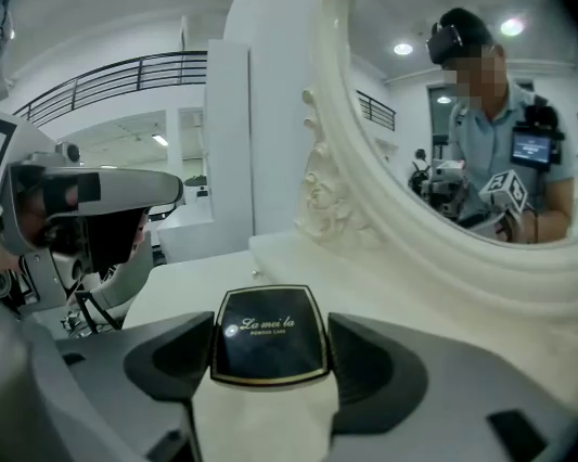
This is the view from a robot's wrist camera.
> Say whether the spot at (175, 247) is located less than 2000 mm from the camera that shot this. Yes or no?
Yes
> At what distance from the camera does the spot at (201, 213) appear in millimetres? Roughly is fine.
In this image, the depth of the spot at (201, 213) is roughly 1071 mm.
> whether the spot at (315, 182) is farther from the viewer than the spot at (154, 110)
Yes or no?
No
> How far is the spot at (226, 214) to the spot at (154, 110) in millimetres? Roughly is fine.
Going straight from the spot at (226, 214) to the spot at (154, 110) covers 2437 mm.
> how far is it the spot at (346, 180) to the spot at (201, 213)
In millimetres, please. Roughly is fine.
The distance of the spot at (346, 180) from the spot at (201, 213) is about 1100 mm.
